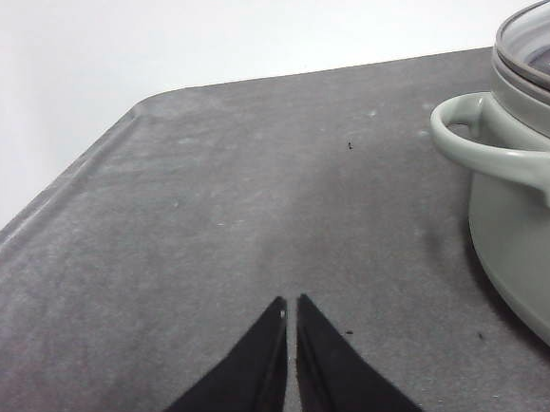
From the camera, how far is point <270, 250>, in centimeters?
From where the picture was taken, point <270, 250> is about 34.4 centimeters away.
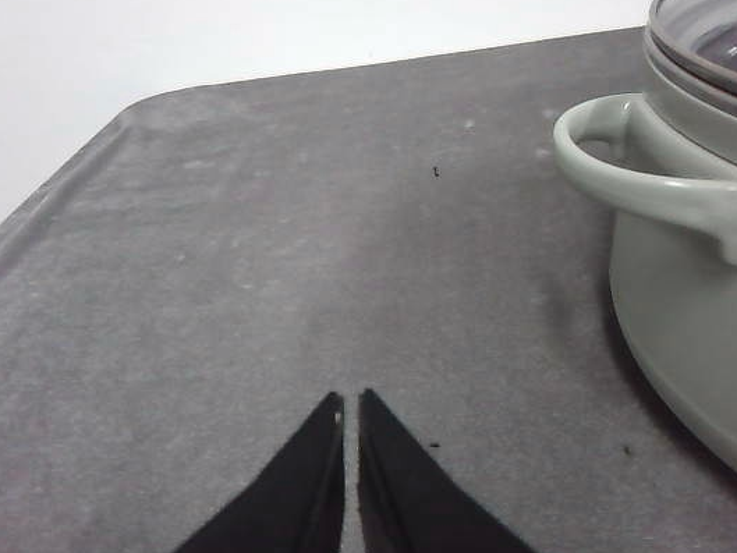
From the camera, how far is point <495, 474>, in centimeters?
From where the picture was taken, point <495, 474> is about 25.3 centimeters away.
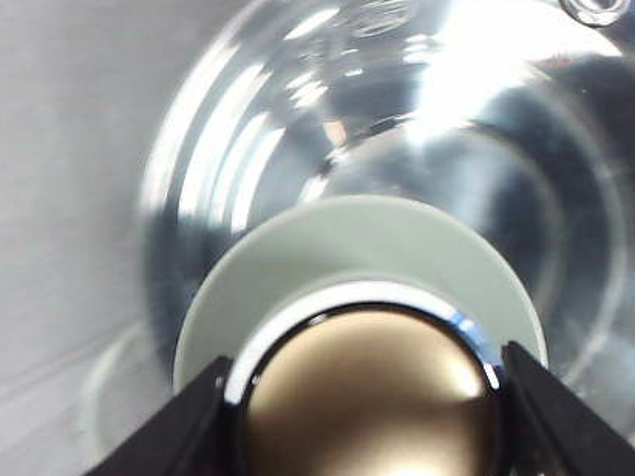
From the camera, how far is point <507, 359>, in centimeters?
From where the picture was taken, point <507, 359> is about 11.2 centimeters away.
